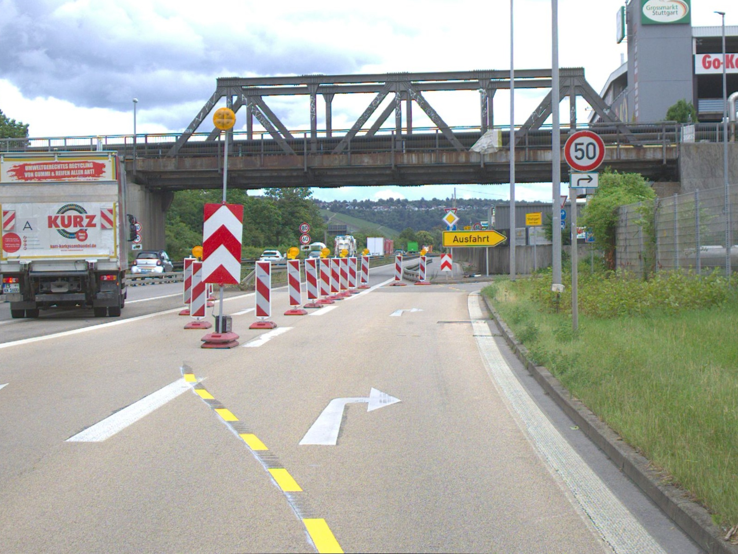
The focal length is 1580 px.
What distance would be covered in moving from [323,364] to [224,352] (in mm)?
2571

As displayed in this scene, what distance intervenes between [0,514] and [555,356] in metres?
11.0

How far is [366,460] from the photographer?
11432 millimetres

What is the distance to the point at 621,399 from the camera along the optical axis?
14.0m

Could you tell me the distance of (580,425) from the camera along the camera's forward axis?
13.8 meters

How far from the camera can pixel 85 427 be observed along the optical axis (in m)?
13.3

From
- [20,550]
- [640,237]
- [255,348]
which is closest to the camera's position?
[20,550]

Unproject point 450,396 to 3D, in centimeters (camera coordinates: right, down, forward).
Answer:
(85, 123, 1650)

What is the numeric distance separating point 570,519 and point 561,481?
4.87 ft

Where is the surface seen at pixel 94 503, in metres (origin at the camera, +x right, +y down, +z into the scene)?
(-1.65, 1.35, 9.47)

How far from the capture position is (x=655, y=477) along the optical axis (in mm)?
9941

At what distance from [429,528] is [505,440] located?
4077 millimetres

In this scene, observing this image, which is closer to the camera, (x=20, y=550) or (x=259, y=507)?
(x=20, y=550)

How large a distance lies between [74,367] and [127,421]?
579 centimetres

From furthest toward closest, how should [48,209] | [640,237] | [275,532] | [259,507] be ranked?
[640,237]
[48,209]
[259,507]
[275,532]

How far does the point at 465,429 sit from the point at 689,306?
51.2 ft

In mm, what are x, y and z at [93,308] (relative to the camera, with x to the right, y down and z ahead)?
(-5957, 671, 34147)

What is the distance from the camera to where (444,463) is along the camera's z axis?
11.4 m

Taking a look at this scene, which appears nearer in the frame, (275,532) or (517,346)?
(275,532)

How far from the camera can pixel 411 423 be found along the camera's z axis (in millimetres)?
14045

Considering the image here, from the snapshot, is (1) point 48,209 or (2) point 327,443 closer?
(2) point 327,443

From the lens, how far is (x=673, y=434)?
11254mm

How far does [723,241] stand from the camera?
37980mm
